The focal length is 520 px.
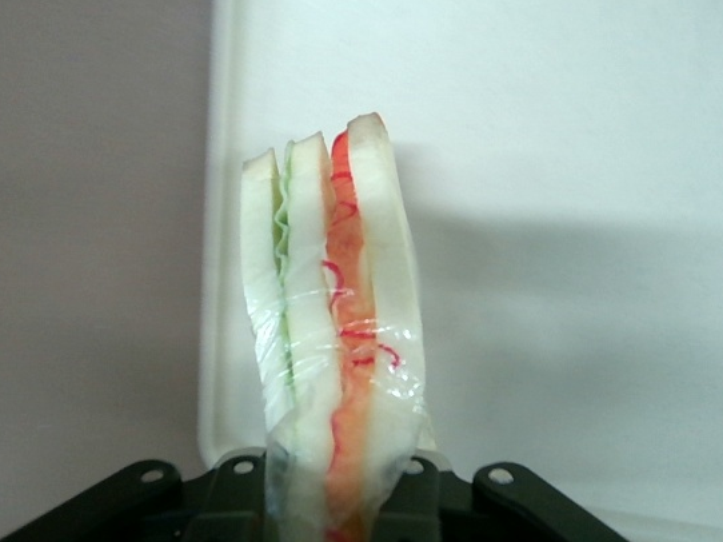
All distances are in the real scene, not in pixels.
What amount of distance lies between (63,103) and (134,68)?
3.7cm

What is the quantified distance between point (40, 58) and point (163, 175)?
0.071 meters

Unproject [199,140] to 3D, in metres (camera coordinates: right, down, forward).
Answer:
(-0.071, -0.057, 0.228)

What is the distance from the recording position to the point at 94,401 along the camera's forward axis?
27.2 cm

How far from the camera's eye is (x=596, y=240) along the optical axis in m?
0.215

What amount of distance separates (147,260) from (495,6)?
189 mm

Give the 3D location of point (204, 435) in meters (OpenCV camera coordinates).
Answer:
(-0.080, 0.084, 0.268)

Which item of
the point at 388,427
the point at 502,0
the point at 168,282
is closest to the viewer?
the point at 388,427

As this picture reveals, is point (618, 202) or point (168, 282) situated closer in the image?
point (618, 202)

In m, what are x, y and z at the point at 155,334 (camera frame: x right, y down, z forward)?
(-0.100, 0.031, 0.257)

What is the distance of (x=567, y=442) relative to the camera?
241 millimetres

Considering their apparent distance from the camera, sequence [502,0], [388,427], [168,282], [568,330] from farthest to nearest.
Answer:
[168,282], [568,330], [502,0], [388,427]

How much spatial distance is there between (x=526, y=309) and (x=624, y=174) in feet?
0.228

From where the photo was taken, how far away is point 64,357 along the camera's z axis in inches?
10.51

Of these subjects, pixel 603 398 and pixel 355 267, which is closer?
pixel 355 267

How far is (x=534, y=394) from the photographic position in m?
0.236

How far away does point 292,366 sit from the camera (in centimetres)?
12.4

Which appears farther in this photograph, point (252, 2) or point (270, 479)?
point (252, 2)

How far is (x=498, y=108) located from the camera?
8.14 inches

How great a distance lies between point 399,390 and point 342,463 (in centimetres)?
2.1

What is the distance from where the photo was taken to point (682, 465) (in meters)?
0.238

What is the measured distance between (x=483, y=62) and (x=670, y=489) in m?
0.217

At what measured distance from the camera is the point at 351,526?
0.109m
